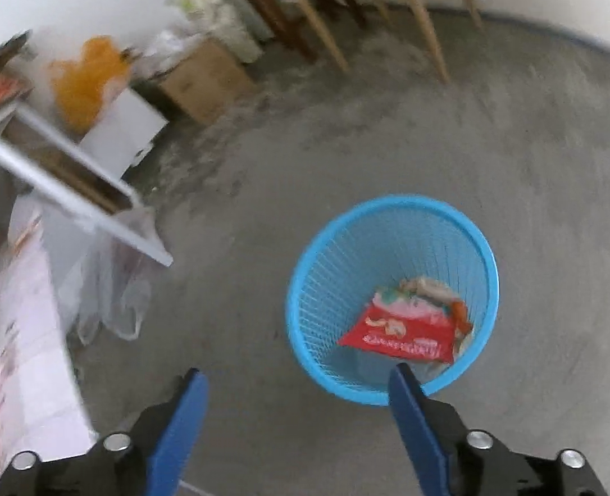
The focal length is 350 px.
> Does the gap between the lens and the point at (196, 219) exceed 200 cm?
no
> What's the camera's distance to the point at (532, 311), in cm? Use a full sentence.
The point at (532, 311) is at a depth of 45 cm.
> Checking: how far is the point at (88, 342) from my camera right now, in cm? Use a full sentence.
Seen from the camera, the point at (88, 342) lies at a depth of 104 cm.
> Which has the lower depth value, the point at (567, 165) or the point at (271, 274)? Use a full sentence.
From the camera's viewpoint, the closer of the point at (567, 165) and the point at (271, 274) is the point at (567, 165).
> Guess how far the point at (327, 372) is from the lens. [cm] Use a full sentence.
The depth at the point at (327, 372) is 37 cm.
> How distant is the point at (327, 372) from the point at (196, 219), in cm? Use a full sentence.
From the point at (196, 219) to the point at (327, 372) it is 78 cm.
